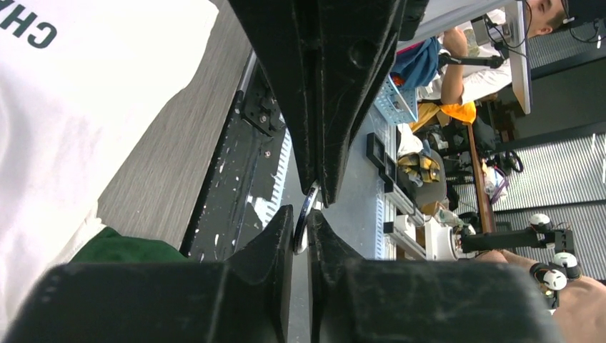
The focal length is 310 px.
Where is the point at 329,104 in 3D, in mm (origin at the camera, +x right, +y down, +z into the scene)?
(9, -23, 105)

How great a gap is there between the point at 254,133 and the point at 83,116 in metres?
0.227

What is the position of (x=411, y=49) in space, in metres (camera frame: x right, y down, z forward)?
(0.318, -0.359, 0.897)

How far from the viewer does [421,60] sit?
904mm

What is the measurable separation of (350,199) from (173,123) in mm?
416

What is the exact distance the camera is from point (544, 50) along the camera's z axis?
13.321ft

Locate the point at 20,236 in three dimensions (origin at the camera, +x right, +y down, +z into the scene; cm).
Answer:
(-21.2, 4.8, 22.9)

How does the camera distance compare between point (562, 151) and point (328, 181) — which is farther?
point (562, 151)

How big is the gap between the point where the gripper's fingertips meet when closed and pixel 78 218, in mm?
217

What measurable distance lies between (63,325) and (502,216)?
4271 millimetres

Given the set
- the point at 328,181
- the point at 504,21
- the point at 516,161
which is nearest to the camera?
the point at 328,181

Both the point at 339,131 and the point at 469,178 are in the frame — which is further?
the point at 469,178

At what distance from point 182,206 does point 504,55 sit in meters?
1.029

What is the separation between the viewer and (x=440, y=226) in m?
0.981

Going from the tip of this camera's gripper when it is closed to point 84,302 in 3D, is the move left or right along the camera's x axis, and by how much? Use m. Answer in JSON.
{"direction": "left", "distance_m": 0.019}

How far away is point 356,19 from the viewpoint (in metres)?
0.081

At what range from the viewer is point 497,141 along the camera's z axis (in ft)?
9.158

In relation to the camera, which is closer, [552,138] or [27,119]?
[27,119]

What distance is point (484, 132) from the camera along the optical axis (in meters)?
2.673

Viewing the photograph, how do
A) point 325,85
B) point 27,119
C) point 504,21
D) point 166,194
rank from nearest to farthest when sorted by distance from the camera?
point 325,85, point 27,119, point 166,194, point 504,21

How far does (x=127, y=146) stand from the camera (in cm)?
30.6

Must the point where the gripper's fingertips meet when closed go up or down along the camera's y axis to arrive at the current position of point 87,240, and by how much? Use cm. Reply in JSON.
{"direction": "down", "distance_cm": 4.1}

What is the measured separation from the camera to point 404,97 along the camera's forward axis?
959mm

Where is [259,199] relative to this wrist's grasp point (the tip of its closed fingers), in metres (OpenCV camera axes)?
(-0.060, 0.021, 0.302)

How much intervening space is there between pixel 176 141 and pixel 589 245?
4228 mm

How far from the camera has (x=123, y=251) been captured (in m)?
0.278

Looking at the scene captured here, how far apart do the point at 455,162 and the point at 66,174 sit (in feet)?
12.032
